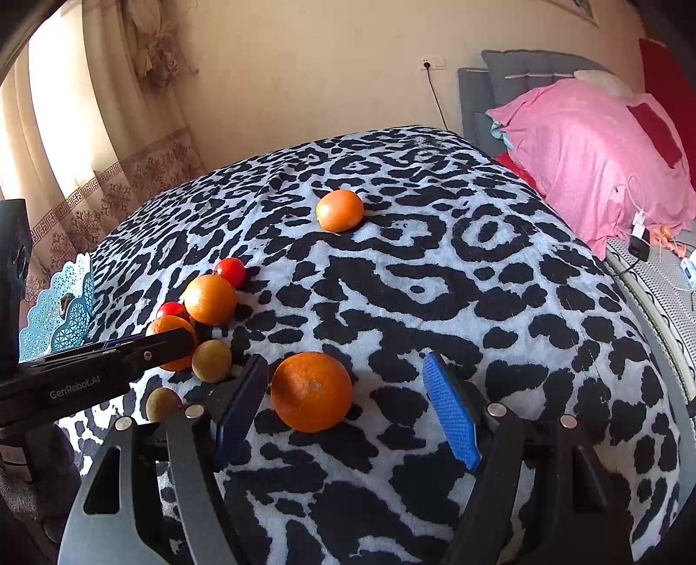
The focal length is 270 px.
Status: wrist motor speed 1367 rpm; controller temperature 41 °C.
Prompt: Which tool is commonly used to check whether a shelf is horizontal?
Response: A spirit level.

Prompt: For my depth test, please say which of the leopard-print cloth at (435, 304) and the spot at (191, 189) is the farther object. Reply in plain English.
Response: The more distant is the spot at (191, 189).

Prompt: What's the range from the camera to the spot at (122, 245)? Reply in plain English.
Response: Maybe 35.5 centimetres.

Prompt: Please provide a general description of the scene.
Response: Several orange fruits, along with smaller red and brownish round items, rest on a black-and-white animal-print cloth in front of a gripper. A curtained window is visible on the left, and a pink cloth lies over a piece of furniture on the right. A plain, light-coloured wall forms the background.

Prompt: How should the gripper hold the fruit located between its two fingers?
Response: Gently, to avoid bruising it.

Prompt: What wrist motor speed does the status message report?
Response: 1367 rpm

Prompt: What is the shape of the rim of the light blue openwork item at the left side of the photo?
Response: Its rim has a wavy, scalloped shape.

